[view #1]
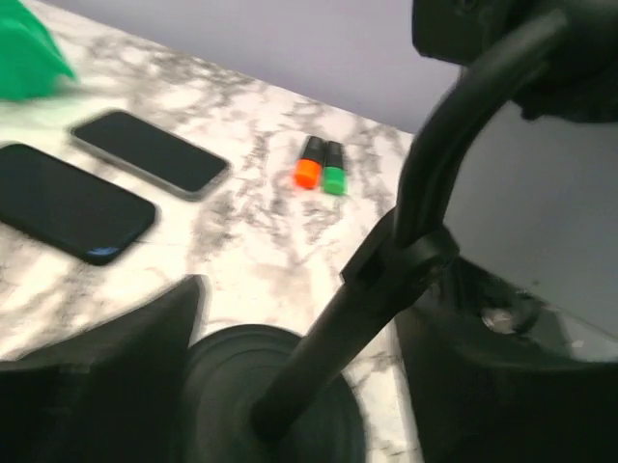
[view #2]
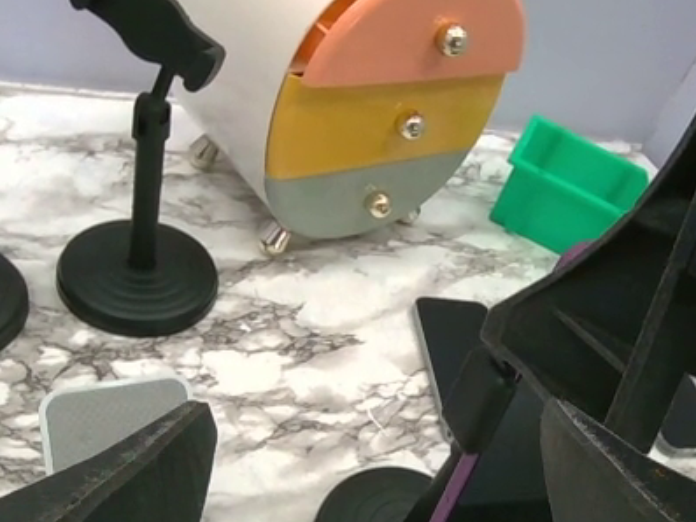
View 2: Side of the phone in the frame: right.
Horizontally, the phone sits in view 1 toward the left.
